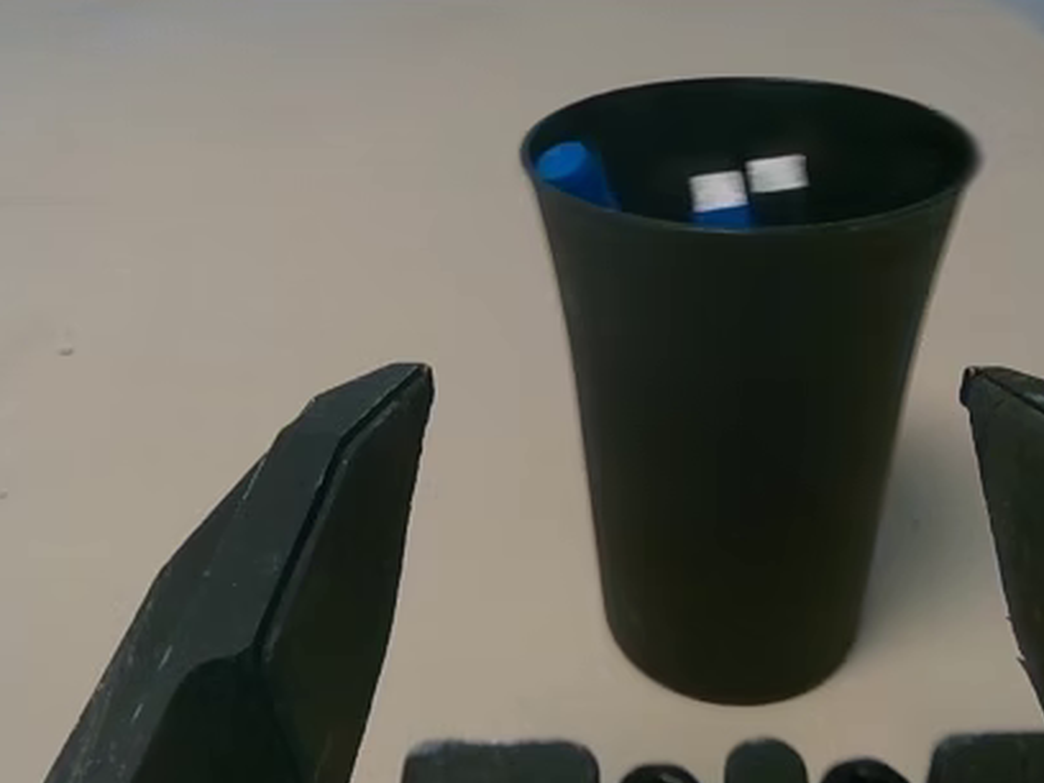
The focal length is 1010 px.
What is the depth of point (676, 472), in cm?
18.1
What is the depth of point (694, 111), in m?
0.219
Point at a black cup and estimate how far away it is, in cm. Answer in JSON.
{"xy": [751, 379], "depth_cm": 16.8}
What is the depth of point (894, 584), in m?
0.234
